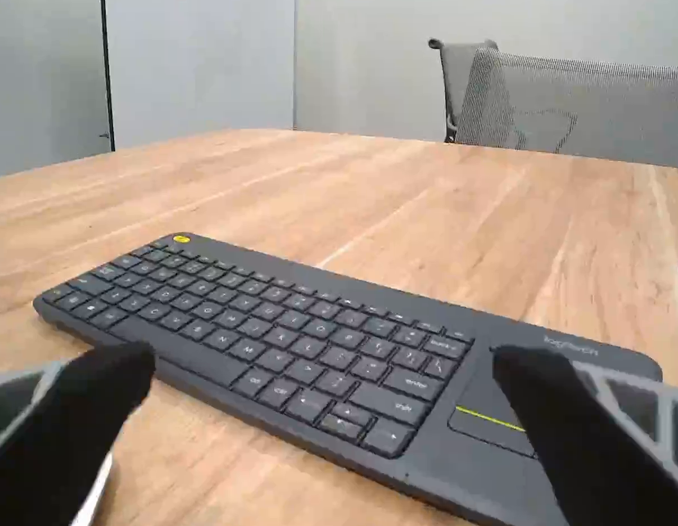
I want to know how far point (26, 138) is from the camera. It's 77.3 inches away.
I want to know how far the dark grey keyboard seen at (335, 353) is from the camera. It's 11.3 inches away.
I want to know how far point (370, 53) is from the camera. It's 109.6 inches away.
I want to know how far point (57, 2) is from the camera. It's 74.9 inches away.
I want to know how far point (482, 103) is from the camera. It's 41.9 inches away.
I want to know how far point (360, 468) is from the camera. It's 8.9 inches away.
